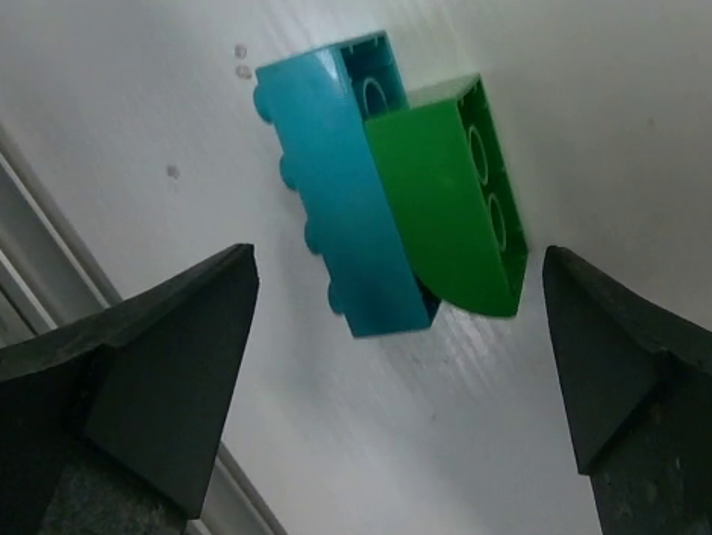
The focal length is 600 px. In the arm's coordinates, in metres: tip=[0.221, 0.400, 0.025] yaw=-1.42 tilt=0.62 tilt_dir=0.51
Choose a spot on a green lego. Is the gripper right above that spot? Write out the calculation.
Green lego: pixel (435, 149)
Going straight down, the gripper lands at: (397, 260)
Error right in the picture ≈ 0.014 m
Error up in the picture ≈ 0.035 m
Picture right, in the arm's axes = (cos(yaw), sin(yaw)) = (cos(-1.42), sin(-1.42)) = (0.150, -0.989)
Picture up, in the arm's axes = (-sin(yaw), cos(yaw)) = (0.989, 0.150)
Move = error right · picture right + error up · picture up = 0.014 · (0.150, -0.989) + 0.035 · (0.989, 0.150) = (0.037, -0.009) m
Target = tip + move = (0.221, 0.400) + (0.037, -0.009) = (0.258, 0.391) m
Distance to move = √(0.037² + (-0.009)²) = 0.038 m
Lined up (within 0.02 m)? 0.038 ≥ 0.02, so no
